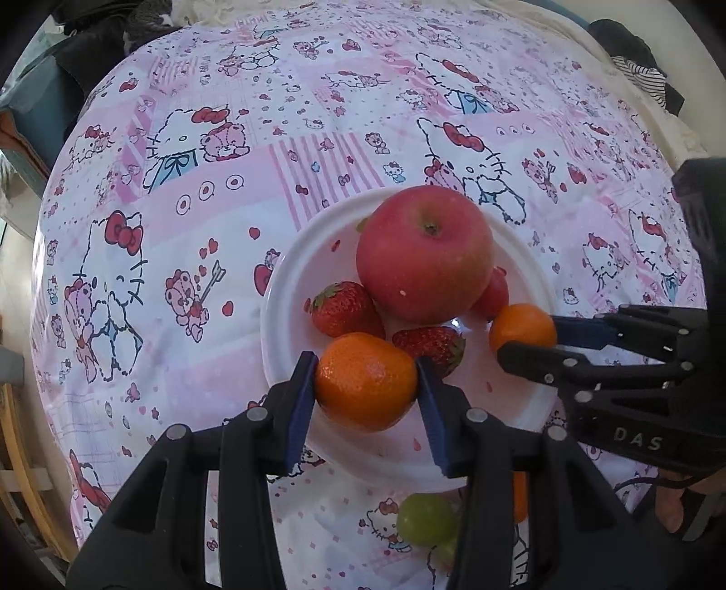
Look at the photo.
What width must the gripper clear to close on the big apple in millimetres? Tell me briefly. Roughly 73 mm.
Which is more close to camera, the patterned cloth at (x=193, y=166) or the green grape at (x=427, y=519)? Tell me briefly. Going with the green grape.
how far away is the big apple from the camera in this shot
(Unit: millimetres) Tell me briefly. Maybe 130 mm.
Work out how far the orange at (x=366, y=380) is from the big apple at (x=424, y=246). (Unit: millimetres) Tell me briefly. 68 mm
